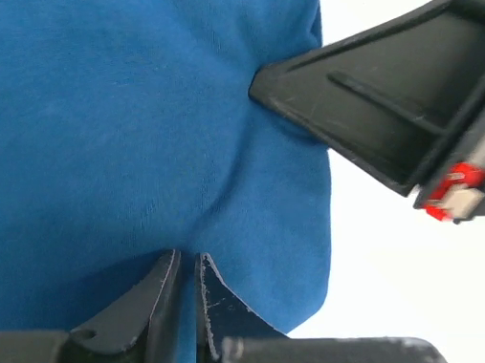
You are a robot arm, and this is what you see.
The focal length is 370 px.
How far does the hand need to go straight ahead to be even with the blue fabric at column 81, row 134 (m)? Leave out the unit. 0.014
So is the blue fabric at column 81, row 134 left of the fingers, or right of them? left
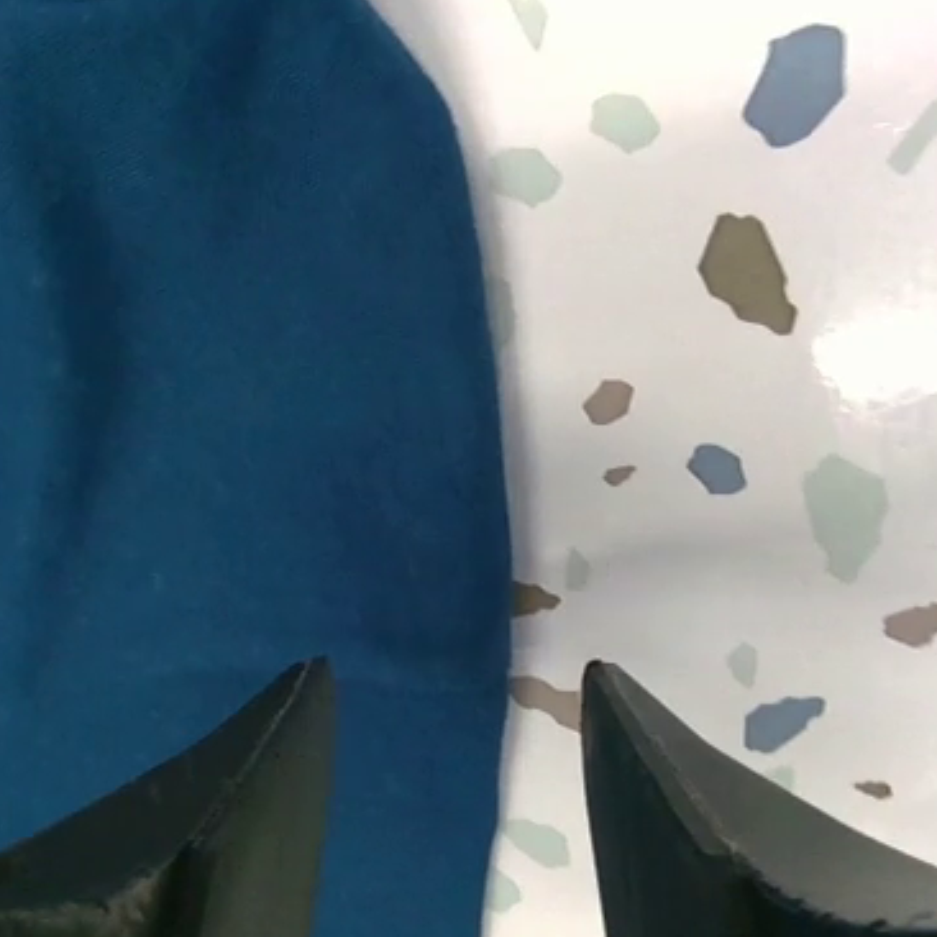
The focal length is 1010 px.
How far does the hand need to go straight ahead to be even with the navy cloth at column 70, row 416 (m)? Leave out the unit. 0.057
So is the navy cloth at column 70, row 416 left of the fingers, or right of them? left
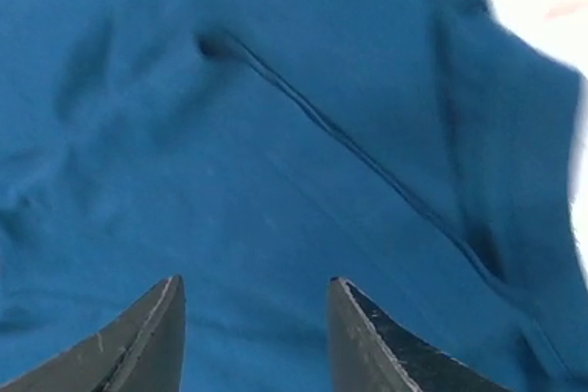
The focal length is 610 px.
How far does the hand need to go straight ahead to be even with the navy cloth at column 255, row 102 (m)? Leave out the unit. 0.089
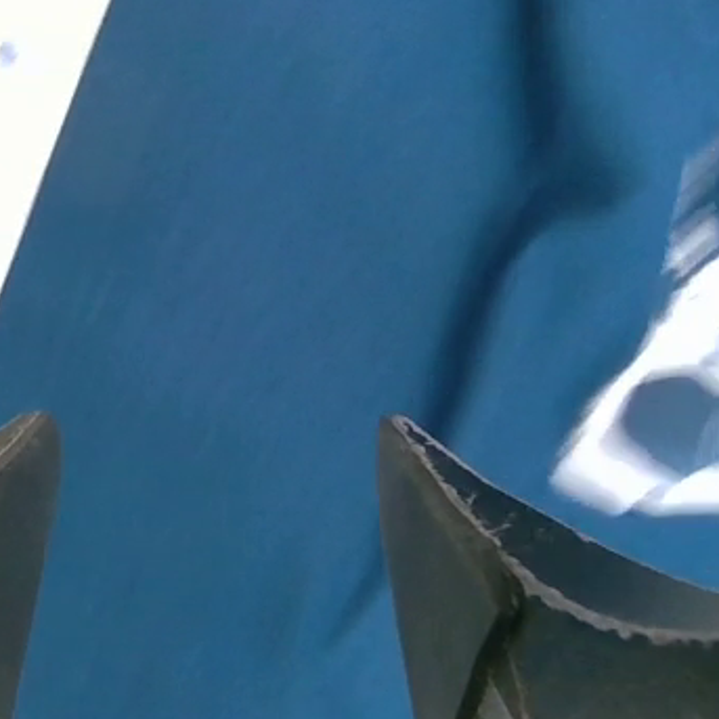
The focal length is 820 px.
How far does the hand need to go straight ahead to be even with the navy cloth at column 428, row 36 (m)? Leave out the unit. 0.173
